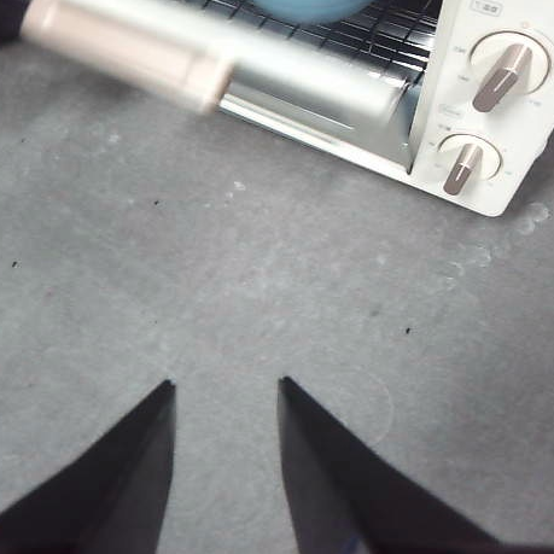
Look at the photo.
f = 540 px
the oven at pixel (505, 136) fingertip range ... 10.1 inches
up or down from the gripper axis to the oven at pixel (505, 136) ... up
